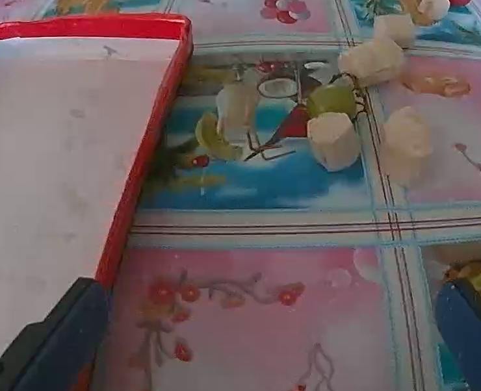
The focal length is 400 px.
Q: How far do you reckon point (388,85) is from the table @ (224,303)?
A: roughly 0.173 m
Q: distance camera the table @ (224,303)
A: roughly 0.169 m
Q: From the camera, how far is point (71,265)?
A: roughly 0.179 m
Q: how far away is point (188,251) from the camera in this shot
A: roughly 0.185 m
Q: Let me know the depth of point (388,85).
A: roughly 0.240 m
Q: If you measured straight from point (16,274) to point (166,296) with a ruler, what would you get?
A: roughly 0.080 m
